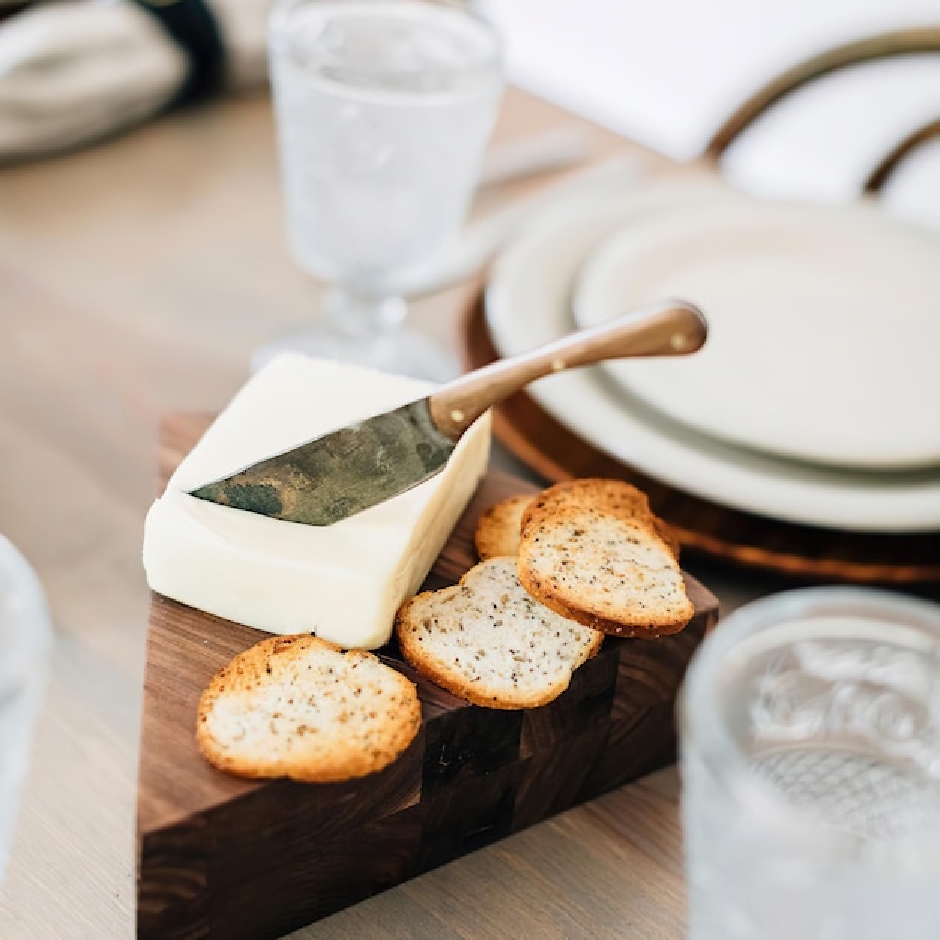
Input: Compute the real length of the butter knife. [millimetres] Format: JSON
Output: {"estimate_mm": 152}
Input: will need to grip the pat of butter, how wide is it
[millimetres] Format: JSON
Output: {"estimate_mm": 83}
Input: What's the span of the toasted bread slice at (307, 712) along its longest direction, in millimetres? Format: JSON
Output: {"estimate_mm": 59}
Input: Of the glass stem and the pat of butter, which lies nearer to the camera? Format: JSON
Output: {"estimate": "pat of butter"}
Input: How long is the glass stem from one end to the other, in millimetres? Format: JSON
Output: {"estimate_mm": 34}
Input: Depth to the toasted bread slice at (307, 712), please. [millimetres] Format: JSON
Output: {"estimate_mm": 542}
